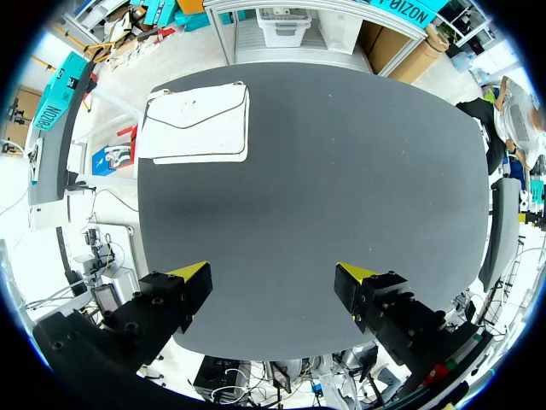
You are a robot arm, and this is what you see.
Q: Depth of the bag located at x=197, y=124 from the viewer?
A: ~25.0 centimeters
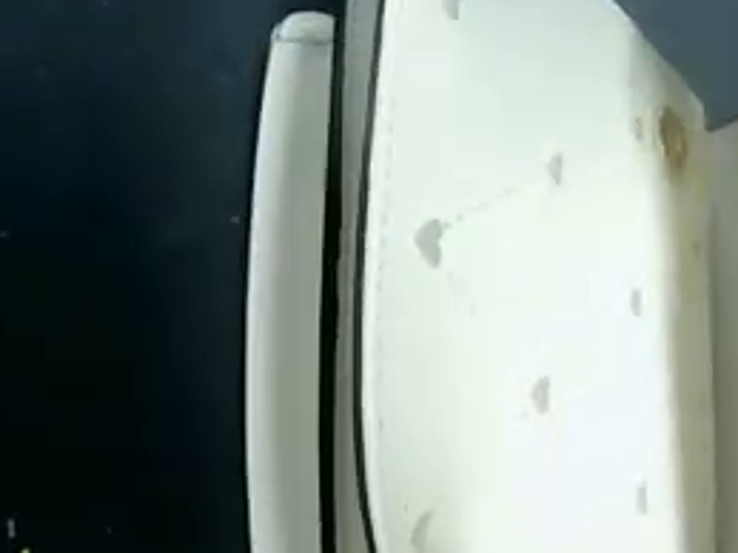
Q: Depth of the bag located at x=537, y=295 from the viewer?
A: ~12.5 centimeters
